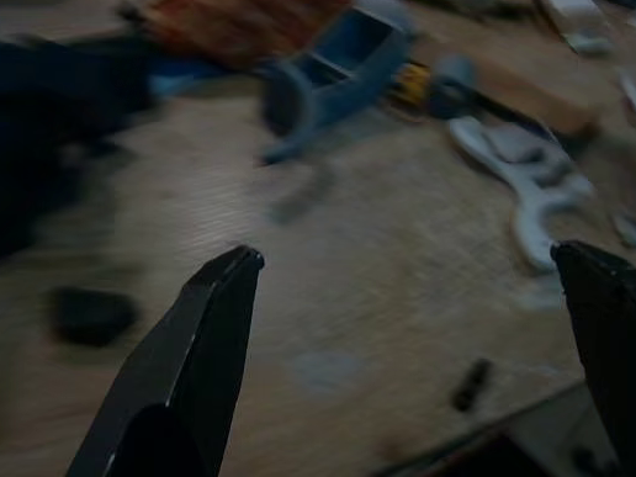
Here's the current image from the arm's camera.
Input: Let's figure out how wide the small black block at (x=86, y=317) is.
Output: 1.9cm
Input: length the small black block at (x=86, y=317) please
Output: 3.0cm
